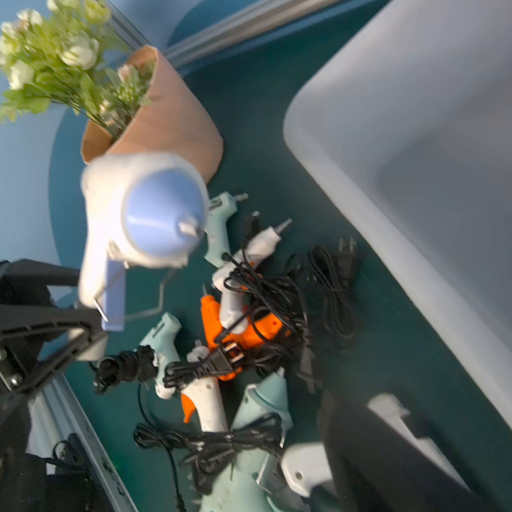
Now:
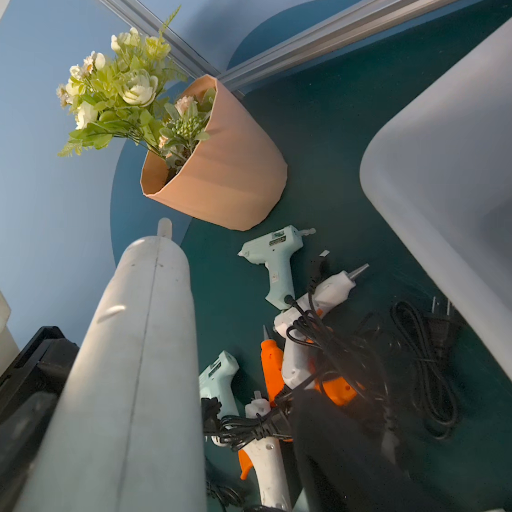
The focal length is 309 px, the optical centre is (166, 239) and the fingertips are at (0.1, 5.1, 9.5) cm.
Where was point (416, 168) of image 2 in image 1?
[327, 126]
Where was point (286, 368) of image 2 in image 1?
[223, 313]
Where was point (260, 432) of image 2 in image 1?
[200, 372]
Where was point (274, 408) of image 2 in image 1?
[213, 350]
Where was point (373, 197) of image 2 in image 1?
[295, 149]
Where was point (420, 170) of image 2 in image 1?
[330, 128]
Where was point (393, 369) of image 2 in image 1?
[310, 303]
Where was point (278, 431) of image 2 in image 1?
[216, 368]
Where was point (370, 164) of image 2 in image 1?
[292, 120]
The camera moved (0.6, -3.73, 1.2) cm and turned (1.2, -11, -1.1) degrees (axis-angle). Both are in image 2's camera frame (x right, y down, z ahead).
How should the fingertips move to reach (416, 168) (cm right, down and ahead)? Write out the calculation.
In image 1: (327, 126)
Lens distortion: small, but non-square pixels can throw off triangulation
Depth by eye ≈ 24.2 cm
Right of the camera ≈ 19.6 cm
Down from the camera ≈ -5.1 cm
Offset = (right, down, depth) - fingertips = (19.6, -5.1, 24.2) - (0.1, 5.1, 9.5) = (19.5, -10.2, 14.7) cm
Between the fingers? no
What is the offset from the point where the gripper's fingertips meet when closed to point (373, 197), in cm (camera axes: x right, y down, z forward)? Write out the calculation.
In image 1: (295, 149)
Lens distortion: small, but non-square pixels can throw off triangulation
Depth by eye ≈ 23.7 cm
Right of the camera ≈ 15.9 cm
Down from the camera ≈ -3.0 cm
Offset = (right, down, depth) - fingertips = (15.9, -3.0, 23.7) - (0.1, 5.1, 9.5) = (15.8, -8.1, 14.2) cm
Between the fingers? no
